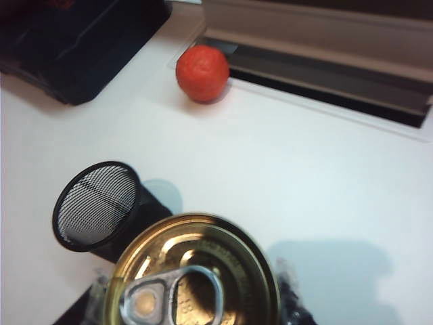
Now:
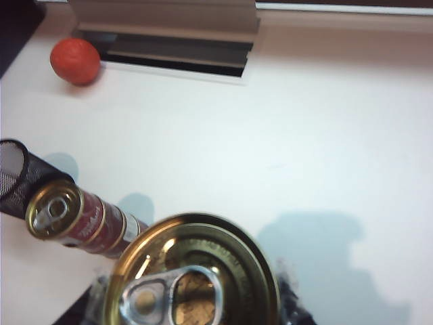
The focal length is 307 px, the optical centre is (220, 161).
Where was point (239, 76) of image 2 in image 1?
[417, 127]
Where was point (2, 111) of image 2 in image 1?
[109, 114]
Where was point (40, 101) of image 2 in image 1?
[152, 111]
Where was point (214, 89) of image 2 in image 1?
[377, 137]
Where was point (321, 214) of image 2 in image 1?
out of view
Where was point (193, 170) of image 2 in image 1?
[337, 250]
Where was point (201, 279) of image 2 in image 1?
moved
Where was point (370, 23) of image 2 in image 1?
out of view
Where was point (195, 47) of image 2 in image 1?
[350, 77]
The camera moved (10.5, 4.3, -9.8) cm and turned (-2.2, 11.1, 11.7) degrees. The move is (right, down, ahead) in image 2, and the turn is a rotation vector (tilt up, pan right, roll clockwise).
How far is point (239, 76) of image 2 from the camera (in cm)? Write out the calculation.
Match in image 1: (417, 127)
Lens distortion: small
Corrected for the turn = (417, 127) rotated by (2.2, -11.1, -11.7) degrees = (332, 89)
Parallax in x = 332 - 239 = 93 px
Pixels from centre = 332 - 220 = 112 px
Depth = (focal length × move right - pixels from centre × move ahead) / parallax = (307 × 10.5 - 112 × (-9.8)) / 93 = (3223.5 - (-1097.6)) / 93 = 4321.1 / 93 = 46.5 cm
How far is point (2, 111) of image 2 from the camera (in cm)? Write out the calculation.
Match in image 1: (109, 114)
Lens distortion: small
Corrected for the turn = (109, 114) rotated by (2.2, -11.1, -11.7) degrees = (26, 129)
Parallax in x = 26 - 2 = 24 px
Pixels from centre = 26 - 220 = -194 px
Depth = (focal length × move right - pixels from centre × move ahead) / parallax = (307 × 10.5 - (-194) × (-9.8)) / 24 = (3223.5 - 1901.2) / 24 = 1322.3 / 24 = 55.1 cm
